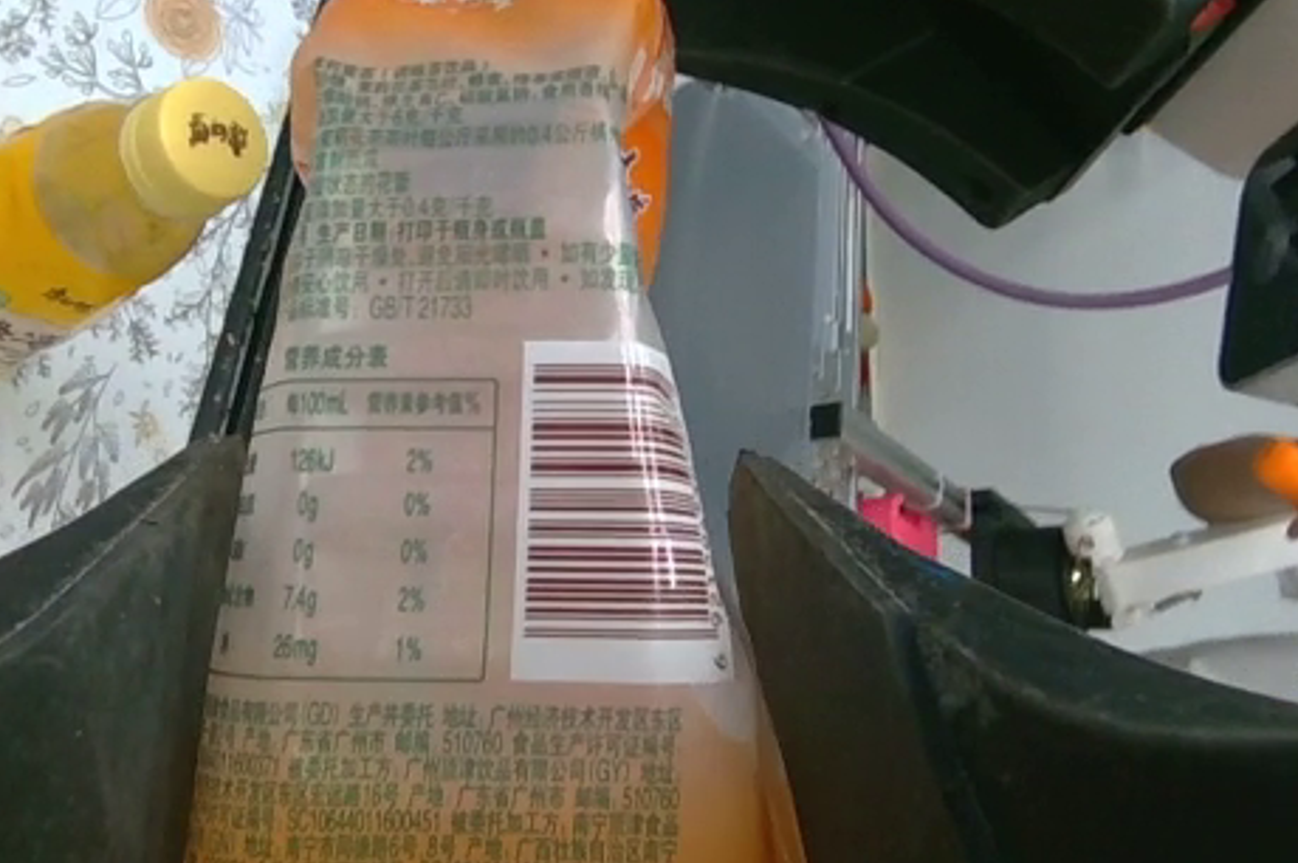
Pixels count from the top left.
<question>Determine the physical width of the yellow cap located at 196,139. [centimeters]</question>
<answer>3.2 centimeters</answer>
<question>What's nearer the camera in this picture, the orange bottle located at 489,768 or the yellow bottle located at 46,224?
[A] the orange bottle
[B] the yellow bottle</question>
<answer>A</answer>
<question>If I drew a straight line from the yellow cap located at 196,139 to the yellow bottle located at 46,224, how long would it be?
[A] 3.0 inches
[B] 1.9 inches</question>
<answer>B</answer>
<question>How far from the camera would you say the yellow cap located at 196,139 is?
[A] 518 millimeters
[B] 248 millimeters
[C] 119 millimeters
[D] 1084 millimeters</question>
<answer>B</answer>
